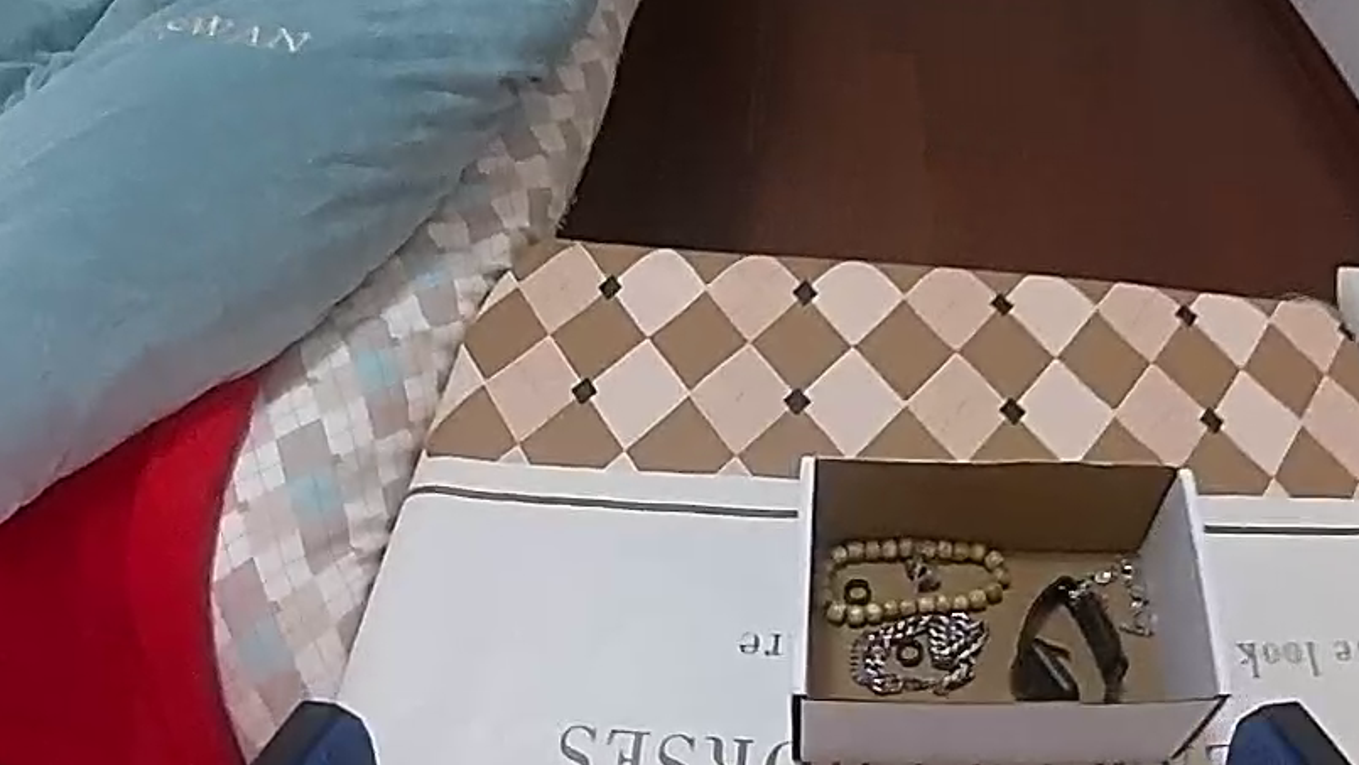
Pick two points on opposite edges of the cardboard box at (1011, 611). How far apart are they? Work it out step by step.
Real span ≈ 13.7 cm
Opposite edges: (1011, 463), (1011, 762)
Span in pixels = 762 − 463 = 299 px
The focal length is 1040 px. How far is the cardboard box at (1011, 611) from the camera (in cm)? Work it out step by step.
Depth = focal length × real span / span in pixels = 1040 × 13.7 / 299 = 47.7 cm
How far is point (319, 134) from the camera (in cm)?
52.8
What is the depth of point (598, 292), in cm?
63.7
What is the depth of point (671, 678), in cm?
47.4
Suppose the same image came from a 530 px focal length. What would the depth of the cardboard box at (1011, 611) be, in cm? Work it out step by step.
Depth = focal length × real span / span in pixels = 530 × 13.7 / 299 = 24.3 cm
